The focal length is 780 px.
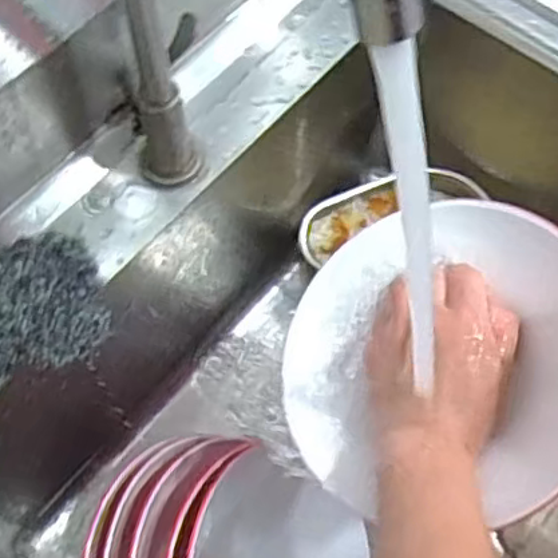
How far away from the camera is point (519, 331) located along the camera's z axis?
1.567 feet

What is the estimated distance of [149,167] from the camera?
51.2 cm

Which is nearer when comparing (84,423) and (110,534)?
(110,534)

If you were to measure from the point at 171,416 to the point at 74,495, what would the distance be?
0.105 metres

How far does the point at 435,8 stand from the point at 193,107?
20.7 cm

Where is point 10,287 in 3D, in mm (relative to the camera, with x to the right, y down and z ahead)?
(-155, 5, 448)

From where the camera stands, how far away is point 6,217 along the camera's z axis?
497mm

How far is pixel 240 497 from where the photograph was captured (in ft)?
2.075

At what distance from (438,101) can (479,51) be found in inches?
3.30

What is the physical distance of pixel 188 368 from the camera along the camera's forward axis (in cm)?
70.7

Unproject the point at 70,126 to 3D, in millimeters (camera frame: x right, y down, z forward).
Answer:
(-135, -99, 504)

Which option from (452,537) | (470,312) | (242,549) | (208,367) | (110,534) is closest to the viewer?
(452,537)

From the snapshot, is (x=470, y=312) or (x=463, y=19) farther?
(x=463, y=19)

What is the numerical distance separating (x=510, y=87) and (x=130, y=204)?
0.314 meters

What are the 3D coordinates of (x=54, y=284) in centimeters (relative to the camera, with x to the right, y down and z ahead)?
(-13.4, 0.3, 46.1)

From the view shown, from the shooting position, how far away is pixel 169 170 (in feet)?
1.659

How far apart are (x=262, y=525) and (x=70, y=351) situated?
26.6 cm

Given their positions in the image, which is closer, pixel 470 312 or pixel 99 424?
pixel 470 312

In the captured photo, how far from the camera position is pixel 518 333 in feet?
1.558

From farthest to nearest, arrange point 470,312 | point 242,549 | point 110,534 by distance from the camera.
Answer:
point 242,549, point 110,534, point 470,312

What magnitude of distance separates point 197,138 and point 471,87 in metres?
0.250

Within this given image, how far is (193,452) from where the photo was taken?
0.567 metres

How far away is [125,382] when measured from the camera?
2.244ft
